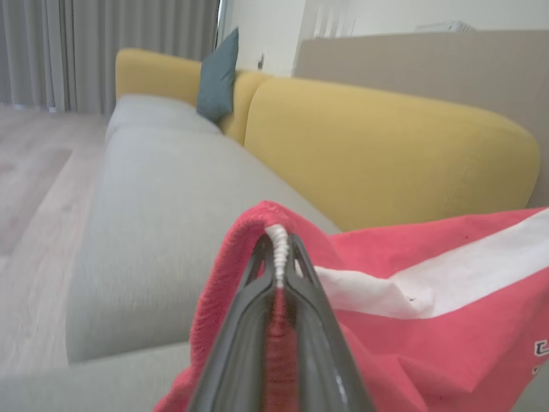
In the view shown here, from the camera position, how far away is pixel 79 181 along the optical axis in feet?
4.73

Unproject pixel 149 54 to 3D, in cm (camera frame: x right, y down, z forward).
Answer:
(-102.4, -124.4, 232.7)

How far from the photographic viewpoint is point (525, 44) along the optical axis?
0.66 meters

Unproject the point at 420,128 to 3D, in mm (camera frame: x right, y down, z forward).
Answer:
(305, -162, 584)

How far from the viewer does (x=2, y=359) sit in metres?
0.57

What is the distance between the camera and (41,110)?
8.636 ft

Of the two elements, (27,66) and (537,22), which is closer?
(537,22)

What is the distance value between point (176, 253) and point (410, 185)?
18.80 inches

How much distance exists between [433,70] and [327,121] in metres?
0.39

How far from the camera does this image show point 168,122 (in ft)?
4.68

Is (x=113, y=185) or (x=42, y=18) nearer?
(x=113, y=185)

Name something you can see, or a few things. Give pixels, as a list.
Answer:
- red garment (426,325)

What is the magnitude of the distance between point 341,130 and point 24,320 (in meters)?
0.96

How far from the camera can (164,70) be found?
233.3cm

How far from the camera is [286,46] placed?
173.7cm

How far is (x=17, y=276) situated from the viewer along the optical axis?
79.2cm

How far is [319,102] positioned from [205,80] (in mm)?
1091
